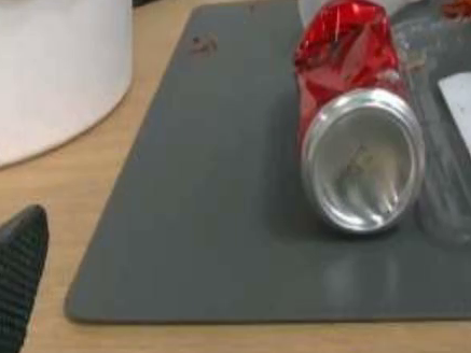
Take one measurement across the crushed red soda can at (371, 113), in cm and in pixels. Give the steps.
True span ≈ 5.0 cm
Edge pixels: (300, 118), (413, 111)
Apparent span = √((413 − 300)² + (118 − 111)²) = 113 px
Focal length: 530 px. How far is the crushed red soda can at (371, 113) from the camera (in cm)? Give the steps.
Distance = focal length × true span ÷ apparent span = 530 × 5.0 ÷ 113 = 23.5 cm
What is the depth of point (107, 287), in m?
0.248
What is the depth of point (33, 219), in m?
0.109
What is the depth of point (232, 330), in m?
0.218
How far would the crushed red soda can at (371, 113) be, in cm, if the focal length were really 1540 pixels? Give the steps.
Distance = focal length × true span ÷ apparent span = 1540 × 5.0 ÷ 113 = 68.1 cm
